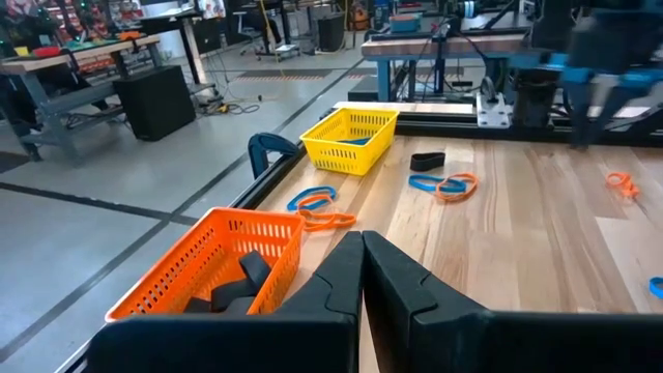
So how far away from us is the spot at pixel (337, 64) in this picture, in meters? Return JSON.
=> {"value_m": 5.110}
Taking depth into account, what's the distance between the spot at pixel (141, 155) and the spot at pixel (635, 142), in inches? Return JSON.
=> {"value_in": 126.0}
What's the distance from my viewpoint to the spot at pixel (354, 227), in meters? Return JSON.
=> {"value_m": 0.408}
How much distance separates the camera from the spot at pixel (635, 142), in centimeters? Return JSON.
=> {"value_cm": 50.1}
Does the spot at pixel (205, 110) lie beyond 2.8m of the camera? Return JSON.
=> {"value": true}
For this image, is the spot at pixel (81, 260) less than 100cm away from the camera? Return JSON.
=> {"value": false}
